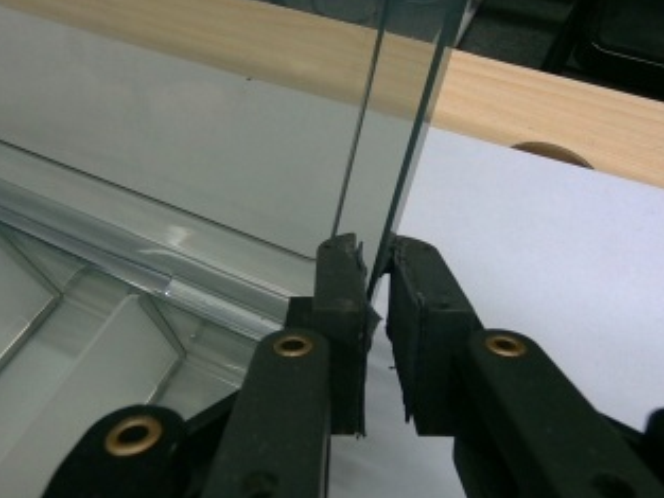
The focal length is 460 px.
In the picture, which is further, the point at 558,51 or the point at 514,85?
the point at 558,51

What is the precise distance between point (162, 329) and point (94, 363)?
0.053 ft

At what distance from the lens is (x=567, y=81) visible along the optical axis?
0.260m

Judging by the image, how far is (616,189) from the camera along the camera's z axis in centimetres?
18.0

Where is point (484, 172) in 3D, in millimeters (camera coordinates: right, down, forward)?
(62, -31, 187)

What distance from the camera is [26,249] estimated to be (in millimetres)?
131

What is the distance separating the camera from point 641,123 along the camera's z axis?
0.789 feet

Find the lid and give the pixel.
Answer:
(151, 121)

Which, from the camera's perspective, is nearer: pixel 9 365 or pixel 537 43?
pixel 9 365

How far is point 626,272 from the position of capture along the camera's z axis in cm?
16.0

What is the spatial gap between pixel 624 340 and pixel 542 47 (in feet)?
4.803

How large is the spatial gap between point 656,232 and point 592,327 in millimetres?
52

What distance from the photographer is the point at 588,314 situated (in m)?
0.152

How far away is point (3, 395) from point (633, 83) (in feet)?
2.795

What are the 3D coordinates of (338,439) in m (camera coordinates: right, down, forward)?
(0.002, 0.054, 0.130)

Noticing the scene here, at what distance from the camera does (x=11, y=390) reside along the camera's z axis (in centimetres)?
13.6

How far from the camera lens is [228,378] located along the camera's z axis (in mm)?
138

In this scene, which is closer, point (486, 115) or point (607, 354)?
point (607, 354)
